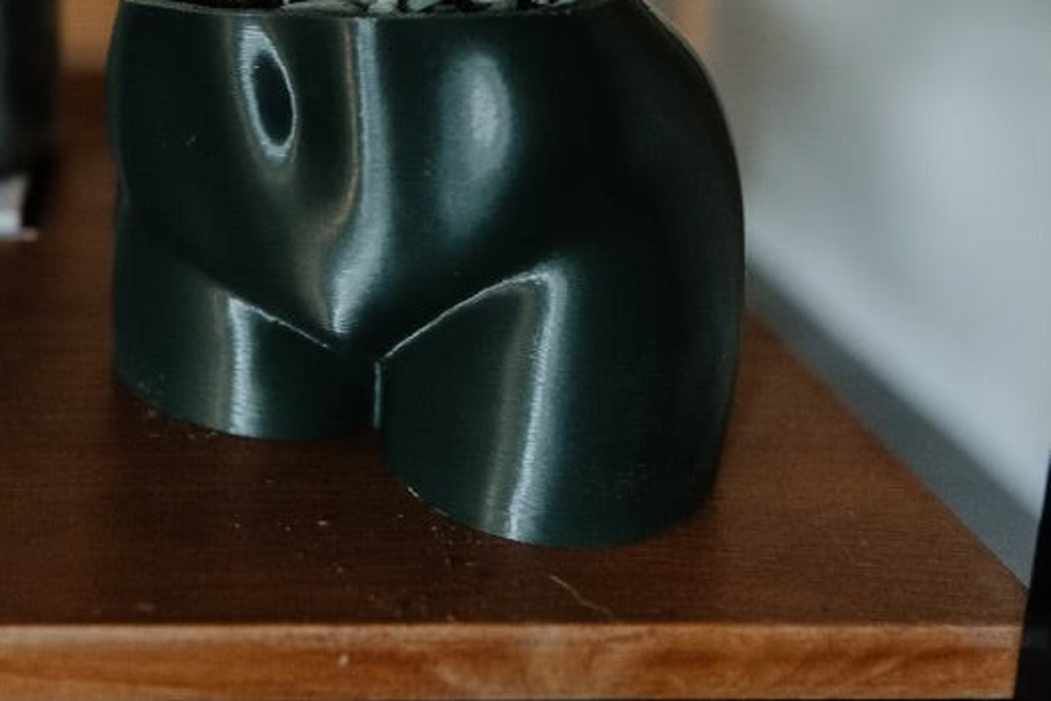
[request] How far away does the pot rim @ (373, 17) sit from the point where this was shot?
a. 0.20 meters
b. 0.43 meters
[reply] b
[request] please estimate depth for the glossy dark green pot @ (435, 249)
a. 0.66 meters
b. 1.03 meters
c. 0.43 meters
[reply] c
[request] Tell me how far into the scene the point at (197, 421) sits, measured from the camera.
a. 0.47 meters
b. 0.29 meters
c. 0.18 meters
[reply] a
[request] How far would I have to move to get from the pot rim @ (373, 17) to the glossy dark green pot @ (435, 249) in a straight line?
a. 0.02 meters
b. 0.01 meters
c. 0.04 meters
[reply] c
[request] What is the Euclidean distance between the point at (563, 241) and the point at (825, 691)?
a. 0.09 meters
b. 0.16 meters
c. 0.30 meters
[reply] a
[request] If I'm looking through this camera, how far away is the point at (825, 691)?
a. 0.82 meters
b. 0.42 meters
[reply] b
